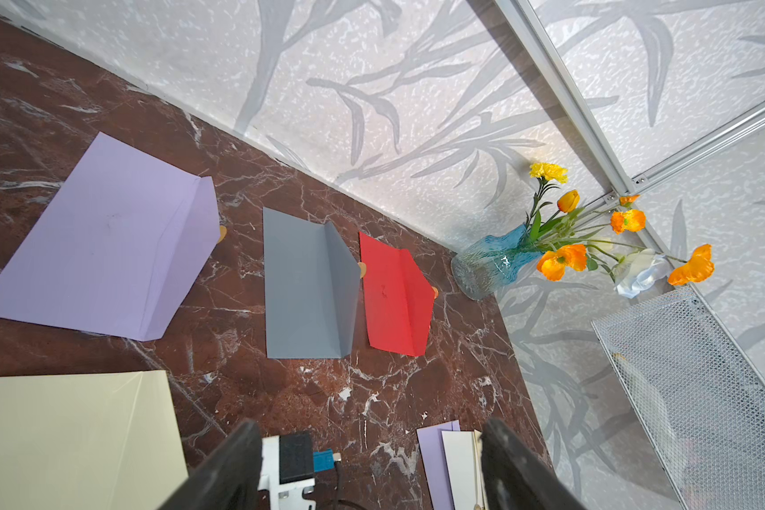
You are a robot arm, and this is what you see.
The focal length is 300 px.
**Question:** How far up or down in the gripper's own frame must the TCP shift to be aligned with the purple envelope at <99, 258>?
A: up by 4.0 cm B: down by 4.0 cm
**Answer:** B

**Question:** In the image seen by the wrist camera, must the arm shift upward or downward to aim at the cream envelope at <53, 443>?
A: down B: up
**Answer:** A

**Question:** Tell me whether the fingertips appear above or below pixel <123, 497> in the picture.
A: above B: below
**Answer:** A

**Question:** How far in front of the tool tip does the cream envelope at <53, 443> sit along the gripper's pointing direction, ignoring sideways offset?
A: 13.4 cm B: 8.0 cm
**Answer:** B

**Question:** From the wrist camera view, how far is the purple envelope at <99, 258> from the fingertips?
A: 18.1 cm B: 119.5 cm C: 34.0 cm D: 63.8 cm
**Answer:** C

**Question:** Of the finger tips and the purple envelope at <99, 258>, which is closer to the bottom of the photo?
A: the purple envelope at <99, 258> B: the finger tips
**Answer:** B

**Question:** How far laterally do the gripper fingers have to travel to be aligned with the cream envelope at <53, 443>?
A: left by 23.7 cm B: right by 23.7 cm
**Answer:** A

